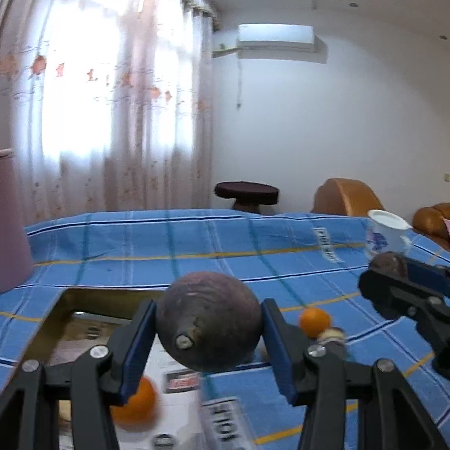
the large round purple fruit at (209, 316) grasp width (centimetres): 4.7
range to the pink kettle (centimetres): 28.3
